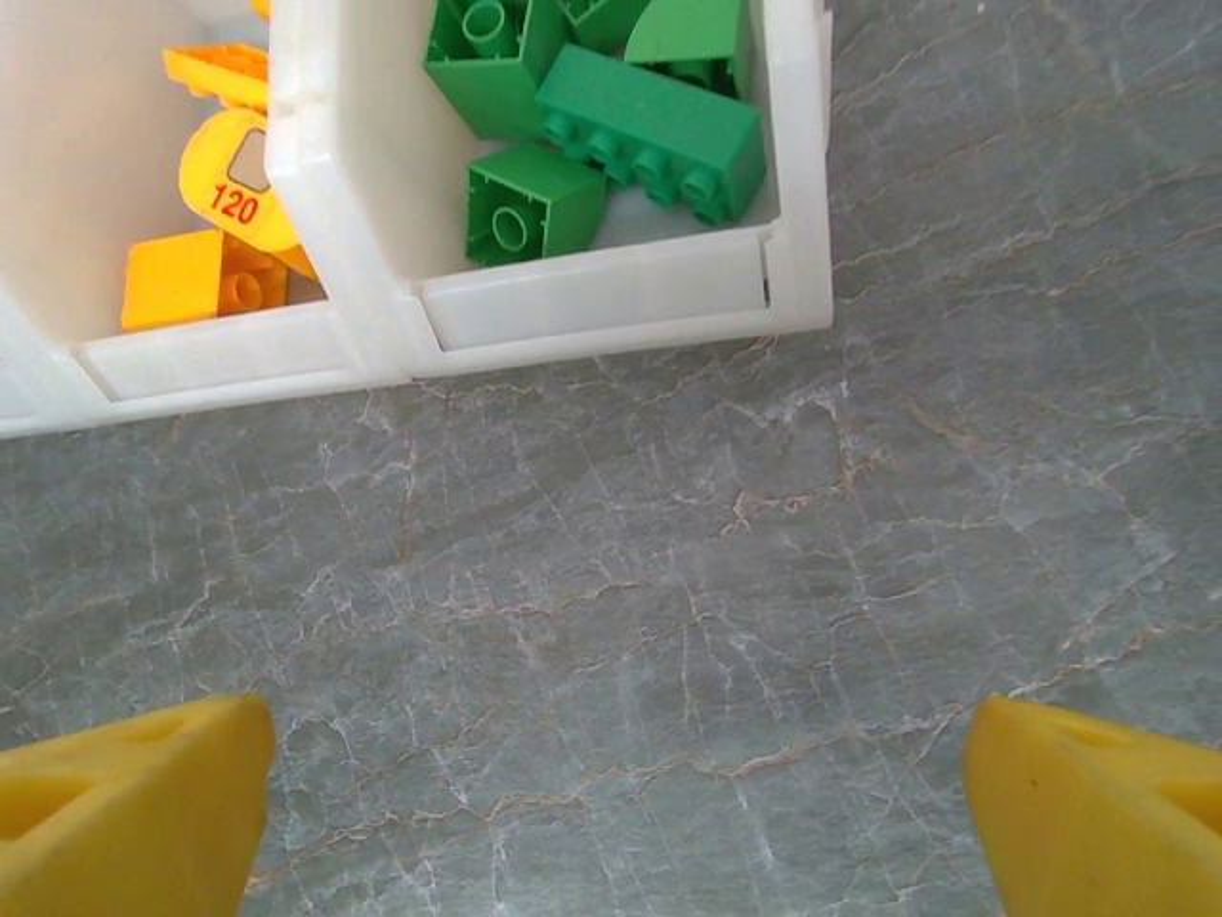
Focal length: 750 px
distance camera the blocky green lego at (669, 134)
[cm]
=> About 20.2 cm
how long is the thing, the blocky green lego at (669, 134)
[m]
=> About 0.068 m
